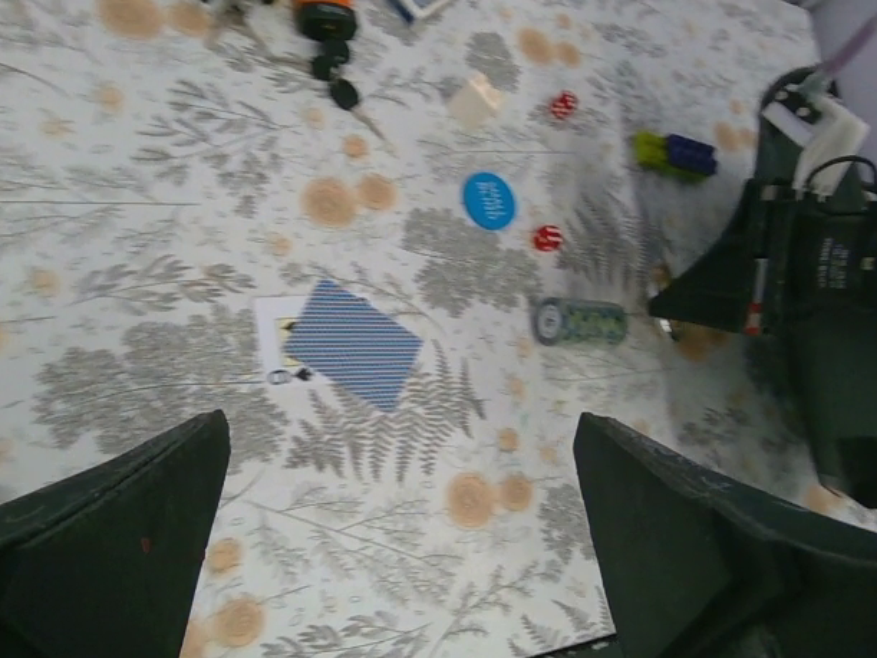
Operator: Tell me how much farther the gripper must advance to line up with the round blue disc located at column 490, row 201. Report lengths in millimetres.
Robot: 341 mm
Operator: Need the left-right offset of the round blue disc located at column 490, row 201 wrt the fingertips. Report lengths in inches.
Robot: 2.7 in right
